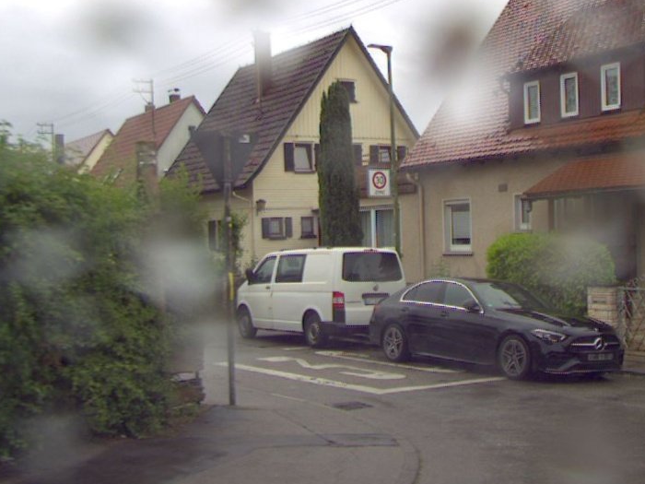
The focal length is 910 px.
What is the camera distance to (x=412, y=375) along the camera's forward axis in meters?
13.1

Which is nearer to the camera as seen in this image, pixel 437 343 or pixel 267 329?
pixel 437 343

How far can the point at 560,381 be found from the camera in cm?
1245

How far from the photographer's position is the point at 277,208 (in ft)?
110

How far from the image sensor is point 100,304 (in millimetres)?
6970

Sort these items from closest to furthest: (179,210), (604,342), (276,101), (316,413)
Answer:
(179,210) → (316,413) → (604,342) → (276,101)

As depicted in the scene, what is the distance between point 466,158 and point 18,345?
18.3 meters

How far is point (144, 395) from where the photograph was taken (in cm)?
814

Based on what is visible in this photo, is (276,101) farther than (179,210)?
Yes

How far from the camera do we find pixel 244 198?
33.1m

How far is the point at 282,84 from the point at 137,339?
28.7 meters

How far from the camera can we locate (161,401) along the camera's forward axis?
28.0ft

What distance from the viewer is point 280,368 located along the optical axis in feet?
46.2

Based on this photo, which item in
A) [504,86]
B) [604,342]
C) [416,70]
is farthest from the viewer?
[504,86]

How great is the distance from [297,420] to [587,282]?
864 centimetres

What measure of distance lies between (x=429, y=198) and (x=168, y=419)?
16679 millimetres

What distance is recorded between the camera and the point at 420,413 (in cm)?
1005

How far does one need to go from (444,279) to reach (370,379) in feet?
26.5

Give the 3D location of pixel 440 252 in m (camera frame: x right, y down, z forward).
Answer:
(3.13, 0.26, 24.13)

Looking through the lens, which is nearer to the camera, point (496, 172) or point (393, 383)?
point (393, 383)

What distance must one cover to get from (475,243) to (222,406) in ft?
45.9

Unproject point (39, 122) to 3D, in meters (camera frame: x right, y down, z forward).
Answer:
(-1.89, -0.77, 6.01)

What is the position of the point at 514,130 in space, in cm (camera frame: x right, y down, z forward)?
(451, -251, 2152)
